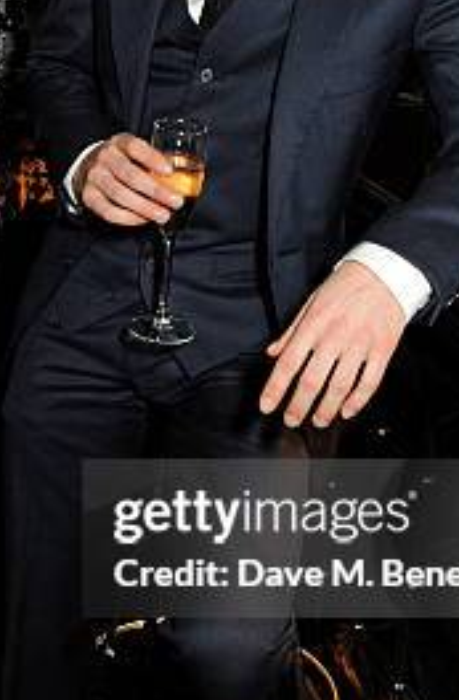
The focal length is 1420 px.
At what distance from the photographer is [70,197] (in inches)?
74.4

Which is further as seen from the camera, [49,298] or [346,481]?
[346,481]

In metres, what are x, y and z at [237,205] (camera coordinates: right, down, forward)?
(0.01, -0.19, 1.86)

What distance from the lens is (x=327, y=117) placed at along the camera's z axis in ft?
5.84

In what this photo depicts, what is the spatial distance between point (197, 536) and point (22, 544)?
0.91ft

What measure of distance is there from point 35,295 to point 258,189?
353 mm

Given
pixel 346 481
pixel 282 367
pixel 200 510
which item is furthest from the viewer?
pixel 346 481

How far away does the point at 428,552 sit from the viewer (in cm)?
224

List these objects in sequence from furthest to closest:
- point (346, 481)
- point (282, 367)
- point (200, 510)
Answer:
1. point (346, 481)
2. point (200, 510)
3. point (282, 367)

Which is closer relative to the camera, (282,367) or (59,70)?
(282,367)

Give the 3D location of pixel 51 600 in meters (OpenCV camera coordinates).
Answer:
(-0.25, 0.35, 2.03)

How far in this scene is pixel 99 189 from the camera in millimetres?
1685

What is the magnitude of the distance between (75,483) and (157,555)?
0.52ft

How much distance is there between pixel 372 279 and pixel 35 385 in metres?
0.56

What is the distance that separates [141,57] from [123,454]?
0.55 m

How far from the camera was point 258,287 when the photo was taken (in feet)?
6.21

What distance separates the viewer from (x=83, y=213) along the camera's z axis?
1.90m

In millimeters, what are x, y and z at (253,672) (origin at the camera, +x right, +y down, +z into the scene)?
(30, 402, 1800)

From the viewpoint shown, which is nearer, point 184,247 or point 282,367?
point 282,367

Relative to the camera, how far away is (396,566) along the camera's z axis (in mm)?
2395

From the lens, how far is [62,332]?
1.93 metres

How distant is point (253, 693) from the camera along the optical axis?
1813mm

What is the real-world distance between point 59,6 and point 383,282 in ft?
2.47
